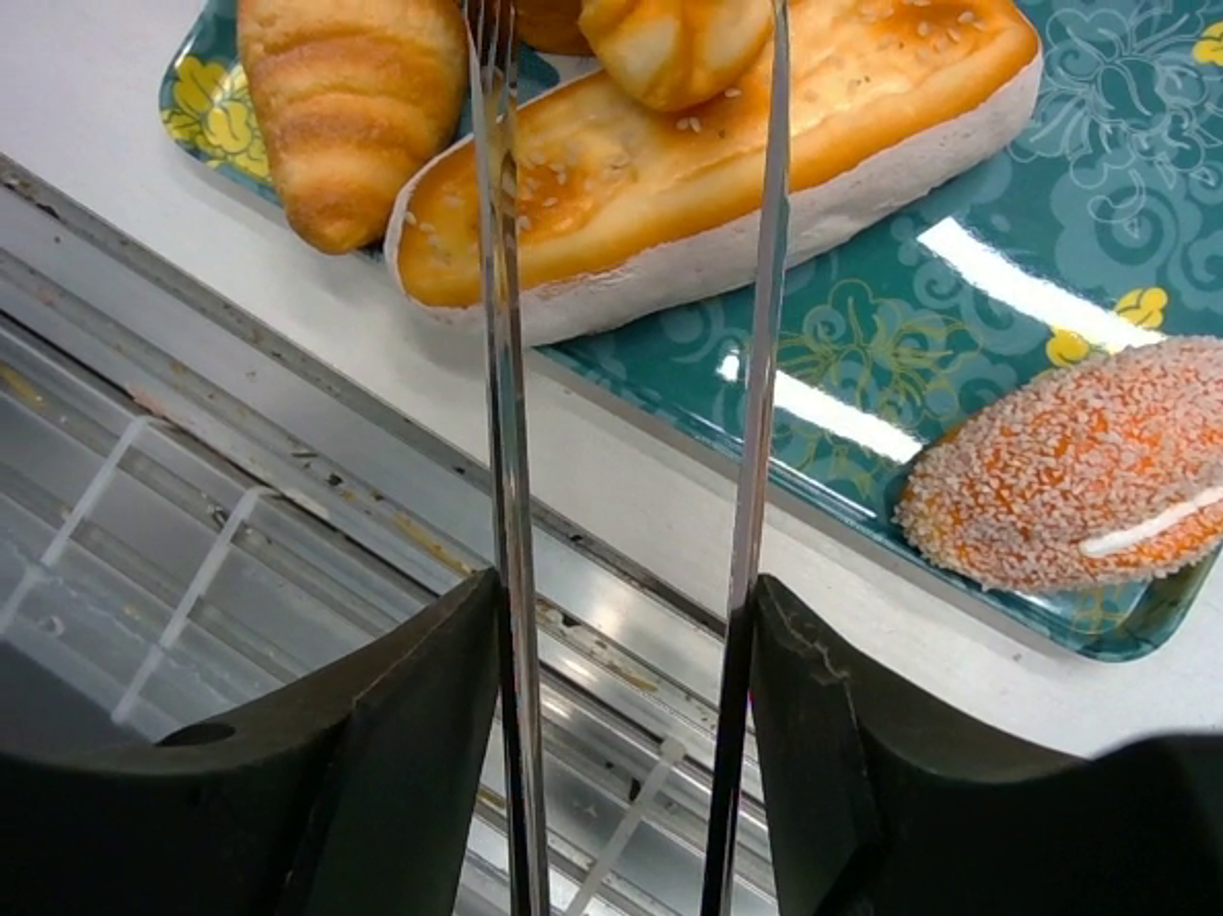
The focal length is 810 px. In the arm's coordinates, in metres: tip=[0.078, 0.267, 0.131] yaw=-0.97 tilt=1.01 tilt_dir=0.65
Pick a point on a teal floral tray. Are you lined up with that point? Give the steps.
Teal floral tray: pixel (1149, 204)
Going straight down, the gripper lands at: (670, 599)
Error right in the image ≈ 0.159 m
Error up in the image ≈ 0.131 m
Image right, in the arm's axes = (cos(yaw), sin(yaw)) = (cos(-0.97), sin(-0.97)) = (0.565, -0.825)
Image up, in the arm's axes = (-sin(yaw), cos(yaw)) = (0.825, 0.565)
Move = error right × image right + error up × image up = 0.159 × (0.565, -0.825) + 0.131 × (0.825, 0.565) = (0.198, -0.057) m
Goal = tip + move = (0.078, 0.267) + (0.198, -0.057) = (0.276, 0.210) m
Distance to move = √(0.198² + (-0.057)²) = 0.206 m
Lined up (within 0.02 m)? 0.206 ≥ 0.02, so no
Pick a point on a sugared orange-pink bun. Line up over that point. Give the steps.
Sugared orange-pink bun: pixel (1108, 443)
Going straight down, the gripper lands at: (670, 599)
Error right in the image ≈ 0.118 m
Error up in the image ≈ 0.041 m
Image right, in the arm's axes = (cos(yaw), sin(yaw)) = (cos(-0.97), sin(-0.97)) = (0.565, -0.825)
Image up, in the arm's axes = (-sin(yaw), cos(yaw)) = (0.825, 0.565)
Move = error right × image right + error up × image up = 0.118 × (0.565, -0.825) + 0.041 × (0.825, 0.565) = (0.100, -0.074) m
Goal = tip + move = (0.078, 0.267) + (0.100, -0.074) = (0.178, 0.193) m
Distance to move = √(0.100² + (-0.074)²) = 0.124 m
Lined up before moving (within 0.02 m)? 0.124 ≥ 0.02, so no
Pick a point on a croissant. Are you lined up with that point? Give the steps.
Croissant: pixel (359, 81)
Going straight down, the gripper lands at: (670, 599)
Error right in the image ≈ -0.090 m
Error up in the image ≈ 0.151 m
Image right, in the arm's axes = (cos(yaw), sin(yaw)) = (cos(-0.97), sin(-0.97)) = (0.565, -0.825)
Image up, in the arm's axes = (-sin(yaw), cos(yaw)) = (0.825, 0.565)
Move = error right × image right + error up × image up = -0.090 × (0.565, -0.825) + 0.151 × (0.825, 0.565) = (0.074, 0.160) m
Goal = tip + move = (0.078, 0.267) + (0.074, 0.160) = (0.152, 0.427) m
Distance to move = √(0.074² + 0.160²) = 0.176 m
Lined up (within 0.02 m)? 0.176 ≥ 0.02, so no
